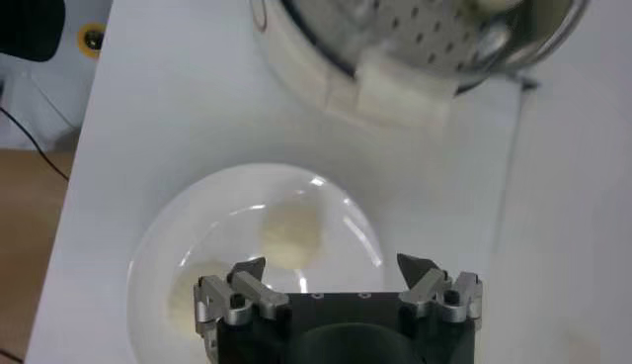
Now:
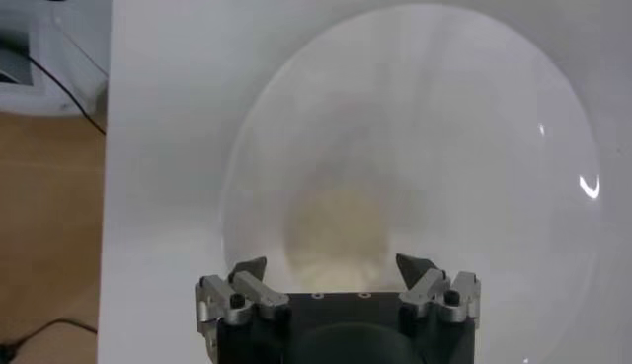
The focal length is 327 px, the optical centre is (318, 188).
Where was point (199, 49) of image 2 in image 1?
[130, 174]
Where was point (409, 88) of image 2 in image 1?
[263, 208]
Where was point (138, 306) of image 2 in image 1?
[59, 335]
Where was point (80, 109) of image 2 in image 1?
[37, 148]
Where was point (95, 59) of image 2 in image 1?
[61, 111]
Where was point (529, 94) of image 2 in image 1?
[340, 218]
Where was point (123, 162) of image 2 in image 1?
[67, 239]
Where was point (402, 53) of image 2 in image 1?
[258, 189]
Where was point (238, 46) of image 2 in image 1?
[156, 174]
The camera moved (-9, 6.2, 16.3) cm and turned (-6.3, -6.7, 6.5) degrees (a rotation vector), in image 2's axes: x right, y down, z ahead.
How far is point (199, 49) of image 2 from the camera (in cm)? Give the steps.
In image 1: (130, 174)
Lens distortion: small
Without the rotation = (130, 174) rotated by (6.3, 6.7, -6.5) degrees = (174, 158)
Disparity in y = 158 - 49 = 109 px
Pixels from centre = 158 - 188 = -30 px
Depth = (focal length × move down - pixels from centre × move ahead) / disparity = (327 × 6.2 - (-30) × 16.3) / 109 = (2027.4 - (-489)) / 109 = 2516.4 / 109 = 23.1 cm
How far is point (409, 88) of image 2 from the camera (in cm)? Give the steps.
In image 1: (263, 208)
Lens distortion: small
Without the rotation = (263, 208) rotated by (6.3, 6.7, -6.5) degrees = (302, 176)
Disparity in x = 302 - 409 = -107 px
Pixels from centre = 302 - 318 = -16 px
Depth = (focal length × move right - pixels from centre × move ahead) / disparity = (327 × (-9) - (-16) × 16.3) / (-107) = (-2943 - (-260.8)) / (-107) = -2682.2 / (-107) = 25.1 cm
